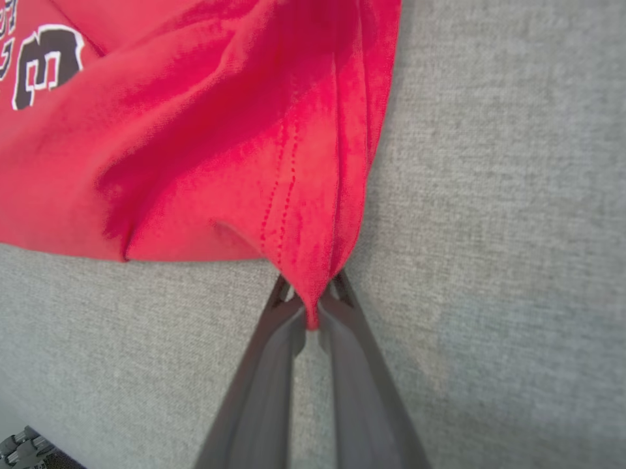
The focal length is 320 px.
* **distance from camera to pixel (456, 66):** 8.9 cm
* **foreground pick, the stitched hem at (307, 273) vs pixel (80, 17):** The stitched hem at (307, 273)
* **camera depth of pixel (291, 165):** 9.6 cm
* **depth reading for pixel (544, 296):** 7.7 cm
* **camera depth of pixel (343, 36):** 9.4 cm
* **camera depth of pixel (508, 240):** 8.0 cm
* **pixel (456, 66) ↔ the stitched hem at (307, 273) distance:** 7.0 cm
